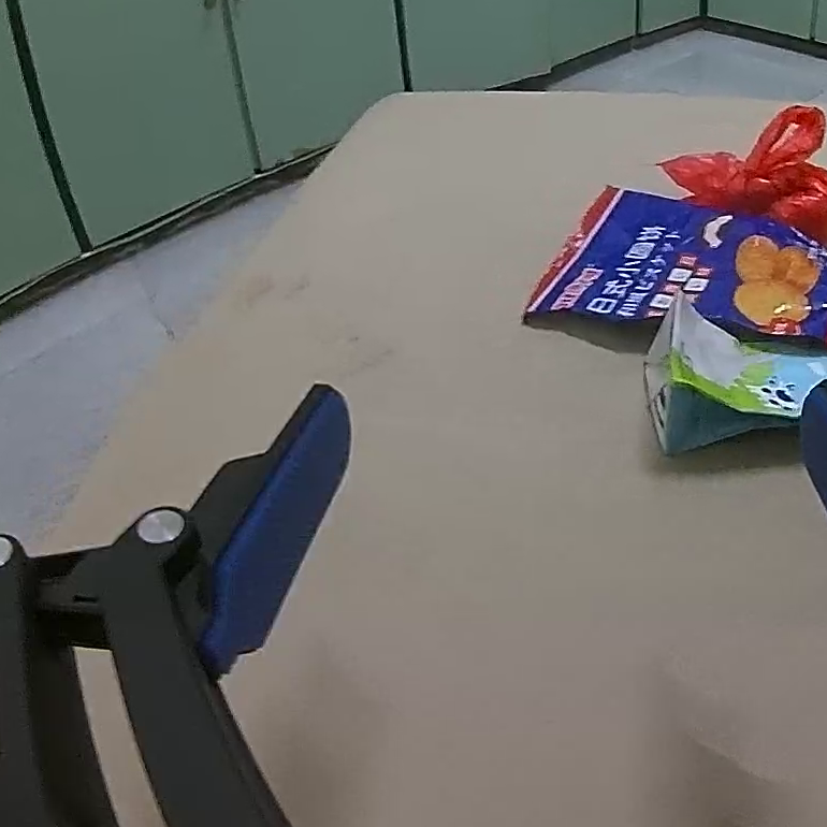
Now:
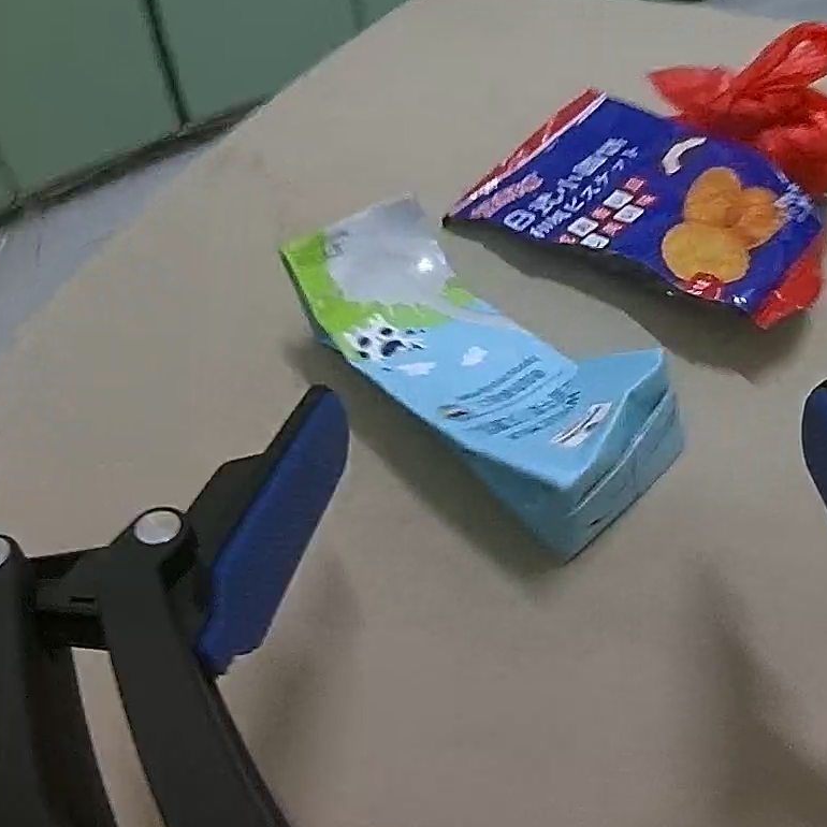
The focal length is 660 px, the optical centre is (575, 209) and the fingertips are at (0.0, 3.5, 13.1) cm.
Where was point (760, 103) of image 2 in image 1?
[770, 180]
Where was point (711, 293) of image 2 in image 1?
[792, 331]
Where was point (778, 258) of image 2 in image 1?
out of view
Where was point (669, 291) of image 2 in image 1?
[753, 337]
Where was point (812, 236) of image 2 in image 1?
out of view
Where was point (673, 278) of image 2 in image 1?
[755, 326]
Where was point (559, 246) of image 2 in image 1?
[648, 320]
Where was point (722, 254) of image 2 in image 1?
[785, 301]
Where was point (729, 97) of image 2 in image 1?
[742, 178]
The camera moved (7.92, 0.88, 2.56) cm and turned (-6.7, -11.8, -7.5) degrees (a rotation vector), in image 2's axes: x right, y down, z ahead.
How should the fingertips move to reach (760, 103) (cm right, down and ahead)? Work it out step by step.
Match in image 1: (770, 180)
Lens distortion: small
With the camera's turn undone = (770, 180) rotated by (6.7, 11.8, 7.5) degrees = (940, 134)
Shift in x = 940 - 760 = 180 px
Pixels from centre = 940 - 575 = 365 px
Depth = (focal length * move right - pixels from centre * move ahead) / shift = (660 * 7.92 - 365 * 2.56) / 180 = (5227.2 - 934.4) / 180 = 4292.8 / 180 = 23.8 cm
Right of the camera ≈ 7.0 cm
Down from the camera ≈ -4.0 cm
From the fingertips = (right, down, depth) - fingertips = (7.0, -4.0, 23.8) - (0.0, 3.5, 13.1) = (7.0, -7.5, 10.7) cm
Between the fingers? no
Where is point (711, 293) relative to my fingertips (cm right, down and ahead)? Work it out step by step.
Match in image 1: (792, 331)
Lens distortion: small
With the camera's turn undone = (792, 331) rotated by (6.7, 11.8, 7.5) degrees = (935, 299)
Shift in x = 935 - 711 = 224 px
Pixels from centre = 935 - 575 = 360 px
Depth = (focal length * move right - pixels from centre * move ahead) / shift = (660 * 7.92 - 360 * 2.56) / 224 = (5227.2 - 921.6) / 224 = 4305.6 / 224 = 19.2 cm
Right of the camera = (x - centre x) * depth / focal length = (711 - 575) * 19.2 / 660 = 4.0 cm
Down from the camera = (y - centre y) * depth / focal length = (293 - 209) * 19.2 / 660 = 2.4 cm
From the fingertips = (right, down, depth) - fingertips = (4.0, 2.4, 19.2) - (0.0, 3.5, 13.1) = (4.0, -1.1, 6.1) cm
Between the fingers? no
